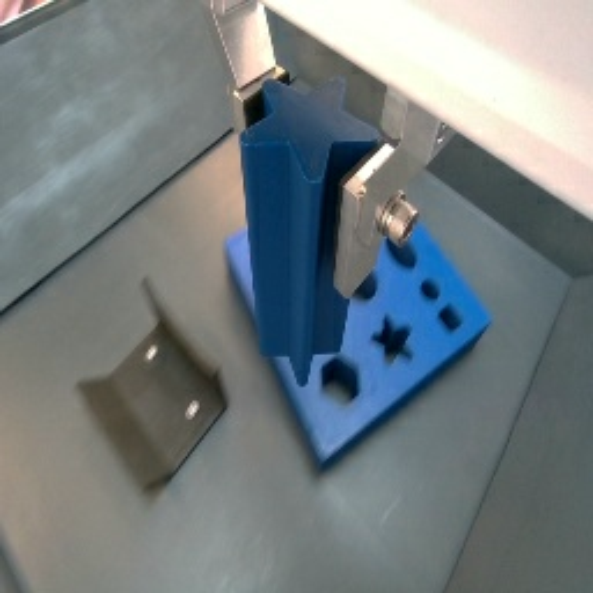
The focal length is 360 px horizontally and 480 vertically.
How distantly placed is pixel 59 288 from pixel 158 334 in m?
0.154

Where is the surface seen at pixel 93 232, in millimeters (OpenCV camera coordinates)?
(-272, -66, 497)

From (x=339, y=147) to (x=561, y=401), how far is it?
0.405 meters

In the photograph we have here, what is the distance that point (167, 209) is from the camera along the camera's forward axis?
1.733 feet

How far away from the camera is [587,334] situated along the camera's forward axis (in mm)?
417

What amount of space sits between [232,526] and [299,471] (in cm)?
7.9

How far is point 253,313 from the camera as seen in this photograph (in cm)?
42.1

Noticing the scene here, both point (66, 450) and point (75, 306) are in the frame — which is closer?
point (66, 450)

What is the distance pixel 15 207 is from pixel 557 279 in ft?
2.355

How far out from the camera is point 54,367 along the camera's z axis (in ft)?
1.384

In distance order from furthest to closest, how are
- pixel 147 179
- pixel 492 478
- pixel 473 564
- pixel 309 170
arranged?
pixel 147 179 → pixel 492 478 → pixel 473 564 → pixel 309 170

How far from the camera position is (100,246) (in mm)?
498

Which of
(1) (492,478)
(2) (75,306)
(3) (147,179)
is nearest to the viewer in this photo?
(1) (492,478)

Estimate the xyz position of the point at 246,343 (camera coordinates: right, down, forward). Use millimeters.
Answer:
(-52, 43, 440)

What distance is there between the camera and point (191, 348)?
1.225 ft

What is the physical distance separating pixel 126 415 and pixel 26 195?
0.859 ft

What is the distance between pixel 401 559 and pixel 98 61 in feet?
1.950

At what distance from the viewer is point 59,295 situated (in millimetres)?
463

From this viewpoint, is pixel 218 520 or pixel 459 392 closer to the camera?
pixel 218 520

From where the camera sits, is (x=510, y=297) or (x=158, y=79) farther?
(x=158, y=79)

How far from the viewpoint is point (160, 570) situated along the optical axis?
339mm

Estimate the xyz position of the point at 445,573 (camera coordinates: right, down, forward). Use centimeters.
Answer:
(15.0, 19.9, 34.3)

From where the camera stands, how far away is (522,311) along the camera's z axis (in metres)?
0.468
